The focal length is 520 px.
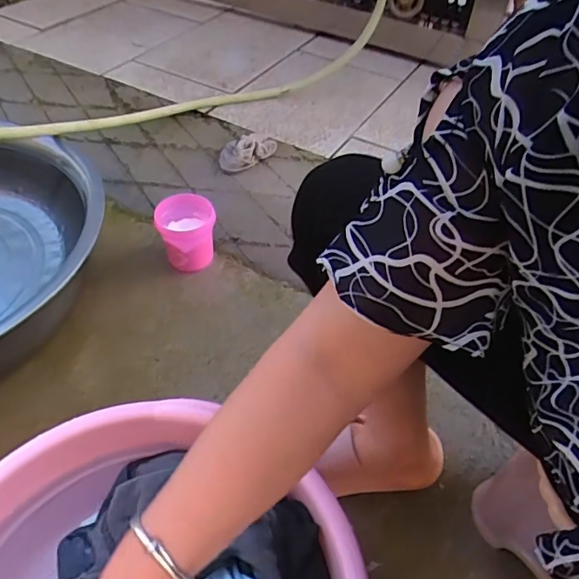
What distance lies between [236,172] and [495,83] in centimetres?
85.3

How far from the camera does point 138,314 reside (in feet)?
2.76

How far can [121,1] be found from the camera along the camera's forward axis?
172.1cm

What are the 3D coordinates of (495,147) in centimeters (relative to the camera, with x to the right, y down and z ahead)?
(9.0, -6.2, 22.3)

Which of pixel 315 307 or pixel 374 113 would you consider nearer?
pixel 315 307

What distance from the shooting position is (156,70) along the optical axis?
1321mm

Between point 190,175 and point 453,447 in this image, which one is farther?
point 190,175

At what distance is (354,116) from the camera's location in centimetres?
118.8

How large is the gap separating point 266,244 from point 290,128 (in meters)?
0.33

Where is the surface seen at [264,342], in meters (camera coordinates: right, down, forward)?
(-0.039, 0.082, 0.811)

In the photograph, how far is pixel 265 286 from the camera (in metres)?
0.90

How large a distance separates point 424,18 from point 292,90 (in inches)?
20.11

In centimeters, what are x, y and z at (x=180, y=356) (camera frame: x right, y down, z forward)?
(-16.5, 10.2, 78.9)

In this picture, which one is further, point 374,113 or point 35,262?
point 374,113

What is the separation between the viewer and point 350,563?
1.520 ft

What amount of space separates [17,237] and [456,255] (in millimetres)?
791

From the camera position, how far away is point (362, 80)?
4.211ft

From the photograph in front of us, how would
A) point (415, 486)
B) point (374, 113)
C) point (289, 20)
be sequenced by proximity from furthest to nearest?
point (289, 20), point (374, 113), point (415, 486)

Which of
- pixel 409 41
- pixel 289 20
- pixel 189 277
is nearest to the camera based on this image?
pixel 189 277

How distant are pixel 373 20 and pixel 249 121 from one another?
39.2 centimetres

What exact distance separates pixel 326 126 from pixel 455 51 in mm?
546

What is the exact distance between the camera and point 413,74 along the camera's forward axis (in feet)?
4.35

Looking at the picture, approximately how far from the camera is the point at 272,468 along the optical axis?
33.4 cm
